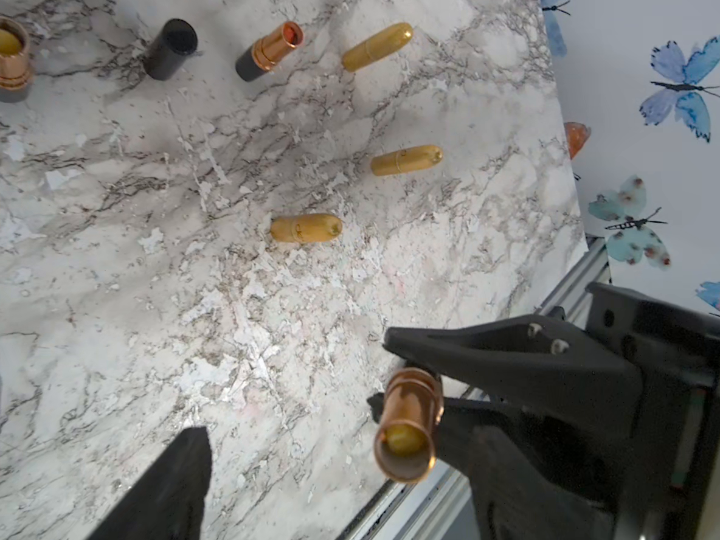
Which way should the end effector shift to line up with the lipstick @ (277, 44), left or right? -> left
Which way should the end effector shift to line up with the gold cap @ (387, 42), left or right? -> right
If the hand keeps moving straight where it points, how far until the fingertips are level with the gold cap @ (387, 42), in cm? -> around 28.5 cm
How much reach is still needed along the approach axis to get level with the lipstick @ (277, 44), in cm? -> around 21.7 cm
